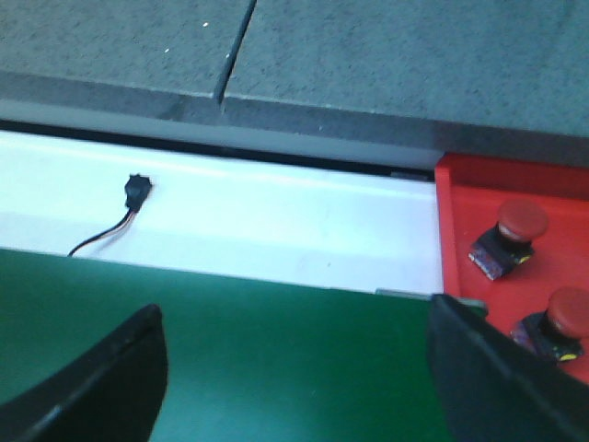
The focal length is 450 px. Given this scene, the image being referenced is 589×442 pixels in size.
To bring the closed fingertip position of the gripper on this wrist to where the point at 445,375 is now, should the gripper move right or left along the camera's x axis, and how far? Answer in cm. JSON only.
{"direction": "right", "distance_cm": 3.2}

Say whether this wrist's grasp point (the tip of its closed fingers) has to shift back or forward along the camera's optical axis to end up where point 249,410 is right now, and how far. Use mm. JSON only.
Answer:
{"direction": "forward", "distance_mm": 161}

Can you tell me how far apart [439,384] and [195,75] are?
1.239ft

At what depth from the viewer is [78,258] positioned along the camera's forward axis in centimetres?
33.2

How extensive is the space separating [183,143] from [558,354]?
0.397 meters

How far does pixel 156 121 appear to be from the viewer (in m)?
0.464

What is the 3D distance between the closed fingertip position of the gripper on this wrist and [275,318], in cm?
19.9

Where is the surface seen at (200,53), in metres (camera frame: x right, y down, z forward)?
(-0.089, -0.152, 0.443)

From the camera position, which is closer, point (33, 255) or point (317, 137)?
point (33, 255)

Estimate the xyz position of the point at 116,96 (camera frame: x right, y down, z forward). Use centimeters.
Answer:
(-16.4, -10.7, 42.7)

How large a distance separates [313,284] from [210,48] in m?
0.250

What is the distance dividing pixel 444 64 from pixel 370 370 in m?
0.301

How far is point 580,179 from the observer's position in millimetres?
436

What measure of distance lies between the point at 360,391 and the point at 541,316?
15.9 cm

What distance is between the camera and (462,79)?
42.8cm

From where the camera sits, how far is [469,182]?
462 mm

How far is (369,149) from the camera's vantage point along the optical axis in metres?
0.459

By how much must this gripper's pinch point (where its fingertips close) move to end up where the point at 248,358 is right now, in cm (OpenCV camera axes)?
(-3.1, 6.4, 17.9)

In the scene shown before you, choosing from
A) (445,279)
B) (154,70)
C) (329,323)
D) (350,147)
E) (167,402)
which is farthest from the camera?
(350,147)

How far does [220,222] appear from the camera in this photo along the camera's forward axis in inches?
17.27

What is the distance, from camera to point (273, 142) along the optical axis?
47.2 cm

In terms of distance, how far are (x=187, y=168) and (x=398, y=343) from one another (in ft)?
0.938

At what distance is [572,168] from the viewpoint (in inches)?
16.79

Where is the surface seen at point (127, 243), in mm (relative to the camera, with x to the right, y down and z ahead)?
(-152, 31, 421)

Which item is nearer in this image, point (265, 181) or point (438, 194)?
point (438, 194)

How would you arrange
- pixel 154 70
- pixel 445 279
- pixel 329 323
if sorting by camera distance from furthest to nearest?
pixel 154 70, pixel 445 279, pixel 329 323

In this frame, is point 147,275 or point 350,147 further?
point 350,147
